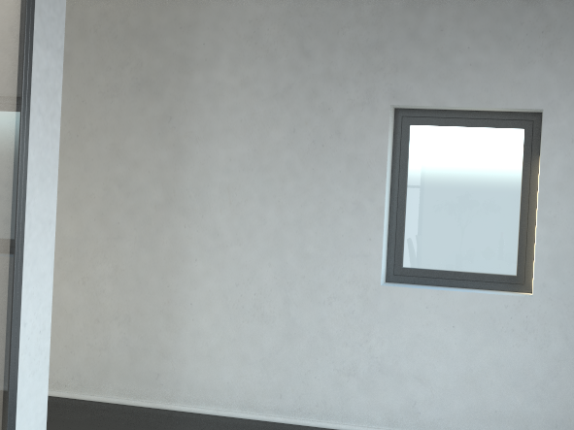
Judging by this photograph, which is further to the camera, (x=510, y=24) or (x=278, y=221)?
(x=278, y=221)

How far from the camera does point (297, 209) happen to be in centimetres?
536

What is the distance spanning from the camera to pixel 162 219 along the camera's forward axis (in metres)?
5.59

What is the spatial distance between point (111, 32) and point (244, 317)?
2055 mm

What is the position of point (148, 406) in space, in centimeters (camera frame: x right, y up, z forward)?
(-90, -123, 562)

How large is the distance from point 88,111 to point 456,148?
2.41 meters

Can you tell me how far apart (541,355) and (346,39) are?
2224 mm

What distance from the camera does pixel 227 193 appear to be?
216 inches

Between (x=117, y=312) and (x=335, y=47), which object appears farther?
(x=117, y=312)

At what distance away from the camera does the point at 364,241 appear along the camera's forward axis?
17.2ft

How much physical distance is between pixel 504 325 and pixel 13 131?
9.87 feet

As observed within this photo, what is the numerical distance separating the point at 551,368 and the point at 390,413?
99 centimetres

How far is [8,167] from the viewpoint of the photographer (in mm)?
3520

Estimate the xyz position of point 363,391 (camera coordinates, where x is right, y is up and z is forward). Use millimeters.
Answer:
(471, -1081, 5280)

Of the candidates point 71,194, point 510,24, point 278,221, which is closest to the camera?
point 510,24

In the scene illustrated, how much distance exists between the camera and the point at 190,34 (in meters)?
5.52

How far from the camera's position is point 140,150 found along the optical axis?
5.63 m

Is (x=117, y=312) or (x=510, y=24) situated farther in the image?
(x=117, y=312)

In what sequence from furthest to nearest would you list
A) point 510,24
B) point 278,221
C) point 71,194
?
point 71,194 → point 278,221 → point 510,24

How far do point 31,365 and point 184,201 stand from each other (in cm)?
198

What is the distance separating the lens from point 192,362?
5.56 m

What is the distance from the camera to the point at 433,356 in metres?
5.17

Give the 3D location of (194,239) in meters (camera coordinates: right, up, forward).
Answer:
(-0.59, -0.15, 5.54)
